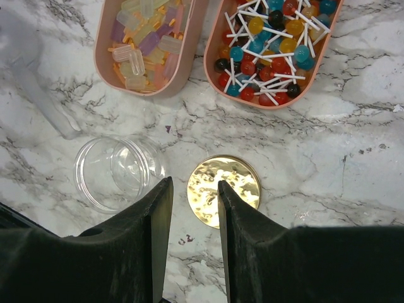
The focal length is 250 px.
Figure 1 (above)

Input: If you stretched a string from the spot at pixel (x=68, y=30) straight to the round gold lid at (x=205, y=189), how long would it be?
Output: 275 millimetres.
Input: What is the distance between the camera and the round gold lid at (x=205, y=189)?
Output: 280 millimetres.
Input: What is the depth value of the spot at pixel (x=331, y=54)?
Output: 244 millimetres.
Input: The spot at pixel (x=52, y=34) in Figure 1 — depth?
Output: 330 millimetres.
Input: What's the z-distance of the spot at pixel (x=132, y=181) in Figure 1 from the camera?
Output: 317 millimetres.
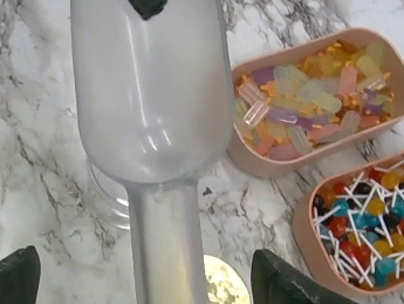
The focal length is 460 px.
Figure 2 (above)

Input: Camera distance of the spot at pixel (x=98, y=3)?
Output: 186 millimetres.
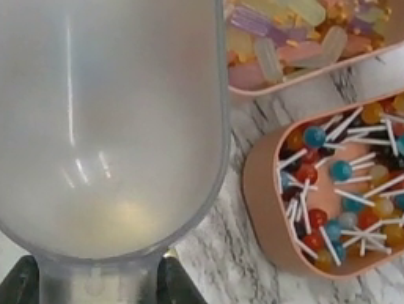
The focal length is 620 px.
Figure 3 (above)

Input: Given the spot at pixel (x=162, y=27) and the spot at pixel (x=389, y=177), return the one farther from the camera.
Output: The spot at pixel (x=389, y=177).
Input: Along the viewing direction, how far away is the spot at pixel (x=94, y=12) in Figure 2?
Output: 185 millimetres.
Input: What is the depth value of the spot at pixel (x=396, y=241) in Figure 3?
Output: 421 millimetres.
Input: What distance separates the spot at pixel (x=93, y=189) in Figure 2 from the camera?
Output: 384 millimetres.
